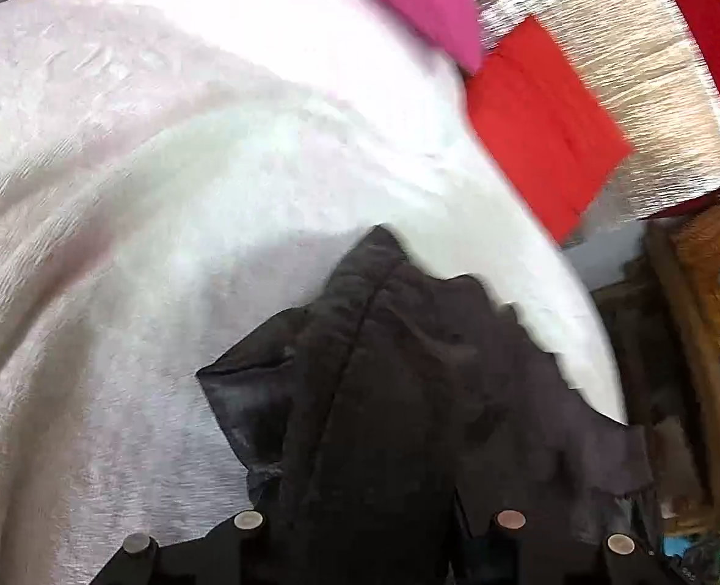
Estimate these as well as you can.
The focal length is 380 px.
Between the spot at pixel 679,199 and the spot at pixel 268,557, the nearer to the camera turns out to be the spot at pixel 268,557.
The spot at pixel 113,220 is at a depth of 5 inches.
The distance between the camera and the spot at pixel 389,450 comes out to 4 inches.
